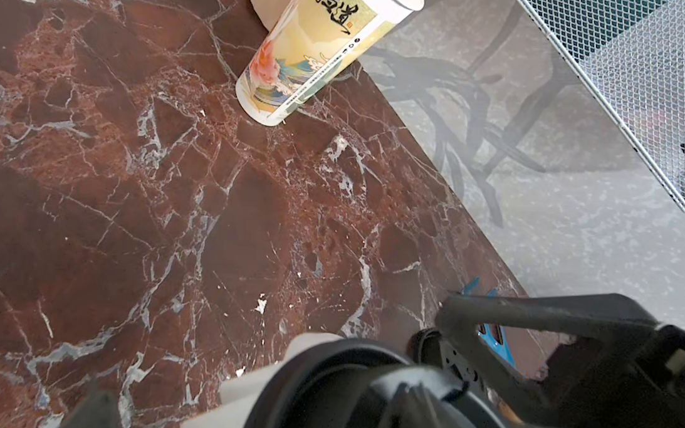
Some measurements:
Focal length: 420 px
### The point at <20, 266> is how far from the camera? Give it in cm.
20.7

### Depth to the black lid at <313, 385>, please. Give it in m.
0.107

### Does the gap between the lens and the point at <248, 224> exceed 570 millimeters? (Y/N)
N

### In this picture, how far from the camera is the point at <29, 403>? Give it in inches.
7.5

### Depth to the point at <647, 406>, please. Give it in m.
0.200

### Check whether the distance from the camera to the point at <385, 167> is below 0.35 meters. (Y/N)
N

